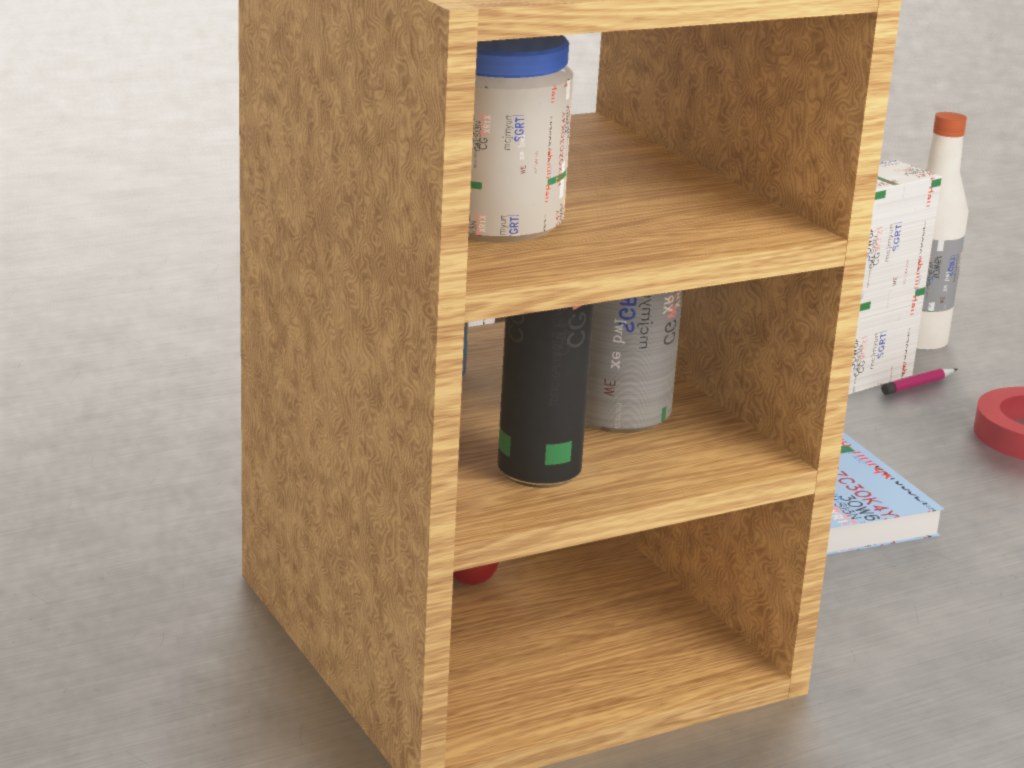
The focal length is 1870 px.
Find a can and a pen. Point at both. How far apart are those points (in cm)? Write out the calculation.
Can: pixel (544, 395), depth: about 113.0 cm
Pen: pixel (915, 380), depth: about 177.2 cm
Gap across the image: about 36.2 cm
Depth gap = 177.2 - 113.0 = 64.2 cm
Straight-line distance = sqrt(gap across the image^2 + depth gap^2) = sqrt(36.2^2 + 64.2^2) = 73.7 cm
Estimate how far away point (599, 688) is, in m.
1.241
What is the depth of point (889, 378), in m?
1.783
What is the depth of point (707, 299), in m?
1.286
